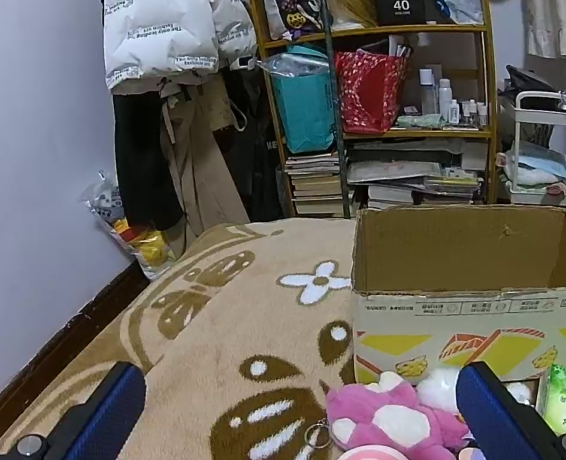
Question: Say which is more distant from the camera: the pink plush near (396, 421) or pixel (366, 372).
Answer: Pixel (366, 372)

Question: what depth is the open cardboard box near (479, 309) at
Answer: Approximately 241mm

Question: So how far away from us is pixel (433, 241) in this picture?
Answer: Approximately 376mm

